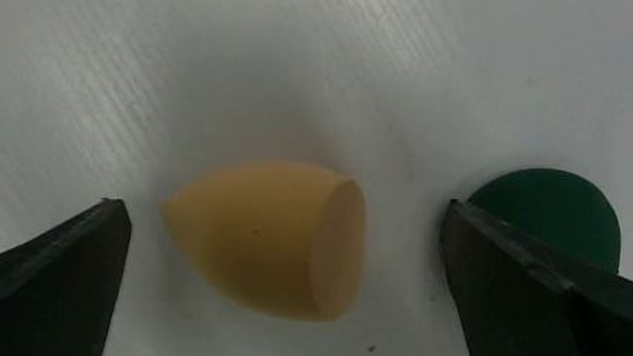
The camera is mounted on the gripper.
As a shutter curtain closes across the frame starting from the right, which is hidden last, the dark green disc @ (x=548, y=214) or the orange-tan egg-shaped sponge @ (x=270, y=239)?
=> the orange-tan egg-shaped sponge
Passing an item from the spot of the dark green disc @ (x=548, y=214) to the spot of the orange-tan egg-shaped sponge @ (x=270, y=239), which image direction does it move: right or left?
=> left
